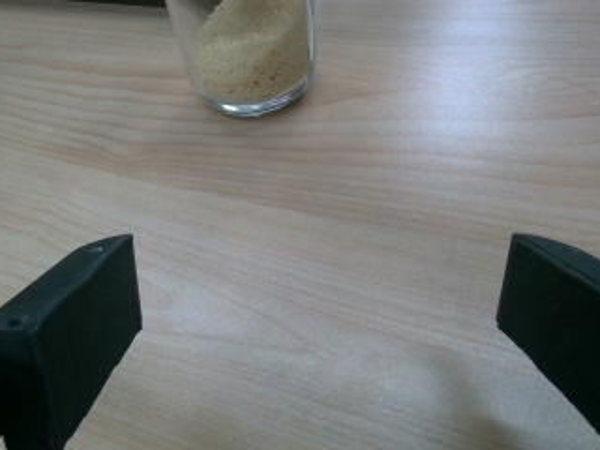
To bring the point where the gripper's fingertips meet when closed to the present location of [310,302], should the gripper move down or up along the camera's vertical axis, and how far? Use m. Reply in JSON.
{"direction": "down", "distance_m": 0.019}

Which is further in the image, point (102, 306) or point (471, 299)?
point (471, 299)

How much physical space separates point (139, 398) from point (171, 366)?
12 mm

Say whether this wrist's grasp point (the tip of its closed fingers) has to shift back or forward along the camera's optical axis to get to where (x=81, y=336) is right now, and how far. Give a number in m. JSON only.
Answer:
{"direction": "back", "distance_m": 0.044}

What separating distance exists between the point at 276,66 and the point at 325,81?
43 millimetres

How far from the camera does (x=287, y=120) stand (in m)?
0.187

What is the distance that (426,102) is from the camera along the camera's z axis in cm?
18.8

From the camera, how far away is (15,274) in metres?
0.146

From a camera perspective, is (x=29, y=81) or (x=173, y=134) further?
(x=29, y=81)

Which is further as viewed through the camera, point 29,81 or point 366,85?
point 29,81

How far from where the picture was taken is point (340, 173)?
165 millimetres

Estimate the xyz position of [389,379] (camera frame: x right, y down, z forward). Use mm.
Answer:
(25, 44, 116)

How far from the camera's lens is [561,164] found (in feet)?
0.524

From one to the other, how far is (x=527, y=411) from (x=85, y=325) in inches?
4.31

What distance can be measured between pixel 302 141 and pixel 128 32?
0.157 meters

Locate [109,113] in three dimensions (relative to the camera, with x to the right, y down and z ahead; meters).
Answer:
(-0.096, -0.057, 0.202)

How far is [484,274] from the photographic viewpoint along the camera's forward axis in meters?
0.134

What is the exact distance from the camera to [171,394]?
4.60 inches

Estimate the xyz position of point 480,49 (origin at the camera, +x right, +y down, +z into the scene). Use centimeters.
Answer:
(9.2, -8.9, 21.0)

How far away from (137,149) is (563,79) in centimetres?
19.8

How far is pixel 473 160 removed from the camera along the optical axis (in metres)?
0.164

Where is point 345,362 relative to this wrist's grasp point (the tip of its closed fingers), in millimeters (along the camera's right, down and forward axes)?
(9, 34, 7)

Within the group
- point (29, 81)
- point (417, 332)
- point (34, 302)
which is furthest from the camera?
point (29, 81)

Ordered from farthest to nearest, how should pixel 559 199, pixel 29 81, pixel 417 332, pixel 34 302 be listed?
pixel 29 81, pixel 559 199, pixel 417 332, pixel 34 302

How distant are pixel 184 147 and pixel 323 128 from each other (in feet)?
0.206

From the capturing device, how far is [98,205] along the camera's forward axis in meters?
0.164

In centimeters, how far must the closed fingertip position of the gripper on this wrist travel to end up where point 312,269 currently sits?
2.8
